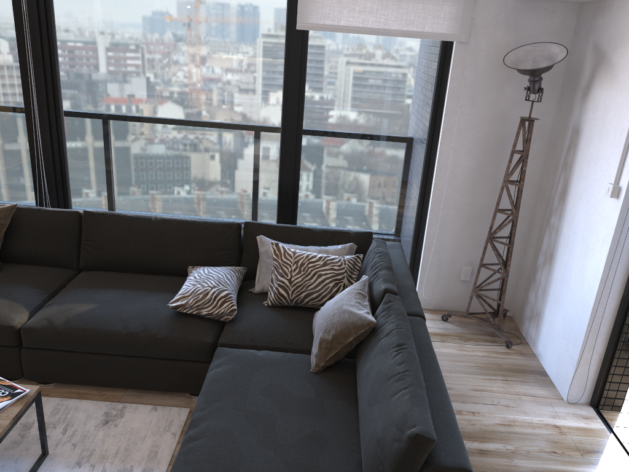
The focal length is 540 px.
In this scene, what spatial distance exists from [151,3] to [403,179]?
6.31 ft

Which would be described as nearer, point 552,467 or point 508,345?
point 552,467

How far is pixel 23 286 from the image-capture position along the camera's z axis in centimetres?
299

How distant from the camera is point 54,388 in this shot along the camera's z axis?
277cm

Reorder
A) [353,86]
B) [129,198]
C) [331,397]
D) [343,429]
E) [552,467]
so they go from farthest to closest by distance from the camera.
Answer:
1. [129,198]
2. [353,86]
3. [552,467]
4. [331,397]
5. [343,429]

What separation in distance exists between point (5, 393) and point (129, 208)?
185 centimetres

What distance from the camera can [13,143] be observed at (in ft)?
12.0

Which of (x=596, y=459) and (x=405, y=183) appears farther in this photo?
(x=405, y=183)

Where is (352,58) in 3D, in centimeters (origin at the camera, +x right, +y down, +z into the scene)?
(24, -116, 339)

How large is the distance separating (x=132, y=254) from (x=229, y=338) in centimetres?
95

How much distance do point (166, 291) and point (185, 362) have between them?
1.65 ft

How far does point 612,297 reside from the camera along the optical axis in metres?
2.74

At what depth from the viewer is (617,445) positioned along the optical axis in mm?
2666

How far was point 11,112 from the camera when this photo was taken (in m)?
3.58

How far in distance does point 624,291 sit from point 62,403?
2829 millimetres

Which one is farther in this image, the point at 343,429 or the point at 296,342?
the point at 296,342

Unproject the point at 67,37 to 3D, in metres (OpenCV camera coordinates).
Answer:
(-1.54, -1.29, 3.40)

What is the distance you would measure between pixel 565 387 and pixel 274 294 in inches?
65.9

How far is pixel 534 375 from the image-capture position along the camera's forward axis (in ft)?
10.5

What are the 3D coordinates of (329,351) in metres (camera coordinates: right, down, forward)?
(0.07, 0.48, 2.43)

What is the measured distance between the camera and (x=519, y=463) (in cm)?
250

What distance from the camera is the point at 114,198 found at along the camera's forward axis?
12.4 feet

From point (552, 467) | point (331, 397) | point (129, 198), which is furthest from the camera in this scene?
point (129, 198)
